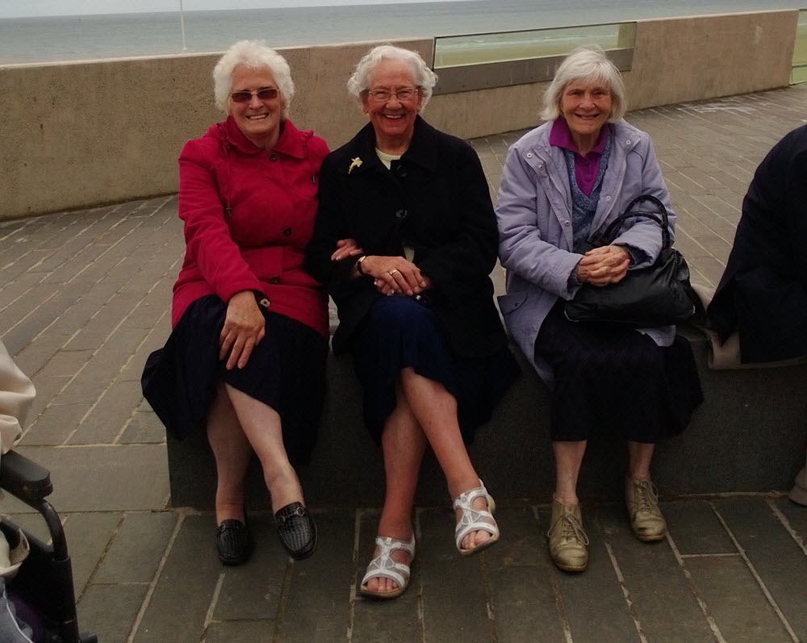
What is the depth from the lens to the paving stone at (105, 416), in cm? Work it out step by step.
Edge pixels: (137, 380), (85, 444)
Physical span across the line of sight: about 35.4 cm
Span in pixels = sqrt((137 - 85)^2 + (444 - 380)^2) = 82 px
Focal length: about 940 px
Depth = focal length * physical span / span in pixels = 940 * 35.4 / 82 = 405.8 cm
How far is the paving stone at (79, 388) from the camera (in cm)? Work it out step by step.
Edge pixels: (54, 392), (104, 389)
Physical span across the line of sight: about 22.7 cm
Span in pixels = sqrt((104 - 54)^2 + (392 - 389)^2) = 50 px
Depth = focal length * physical span / span in pixels = 940 * 22.7 / 50 = 426.8 cm
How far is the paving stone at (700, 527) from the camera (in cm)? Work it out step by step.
Edge pixels: (666, 503), (736, 551)
Physical span across the line of sight: about 28.8 cm
Span in pixels = sqrt((736 - 666)^2 + (551 - 503)^2) = 85 px
Depth = focal length * physical span / span in pixels = 940 * 28.8 / 85 = 318.5 cm
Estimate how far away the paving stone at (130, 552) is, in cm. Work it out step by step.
Edge pixels: (95, 581), (175, 515)
Physical span across the line of sight: about 34.4 cm
Span in pixels = sqrt((175 - 95)^2 + (581 - 515)^2) = 104 px
Depth = focal length * physical span / span in pixels = 940 * 34.4 / 104 = 310.9 cm
